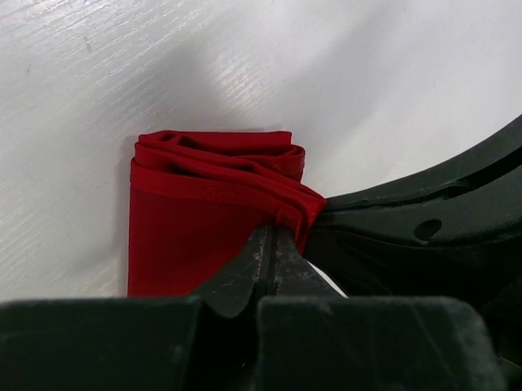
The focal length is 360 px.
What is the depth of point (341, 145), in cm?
21.8
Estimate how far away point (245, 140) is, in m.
0.165
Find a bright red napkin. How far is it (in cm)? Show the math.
Pixel: (206, 186)
Endpoints: (129, 212), (317, 214)
Size in the image = sqrt((317 - 129)^2 + (214 - 212)^2) = 188 px
Actual size ≈ 7.4 cm
Distance = focal length * actual size / size in the image = 360 * 7.4 / 188 = 14.2 cm
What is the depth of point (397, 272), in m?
0.117
